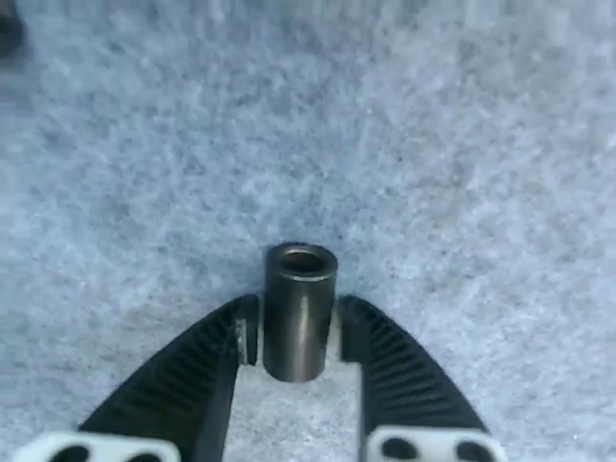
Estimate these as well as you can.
the dark sleeve measured length = 3.8 cm.
the dark sleeve real width = 1.8 cm.
depth reading for the dark sleeve = 10.5 cm.
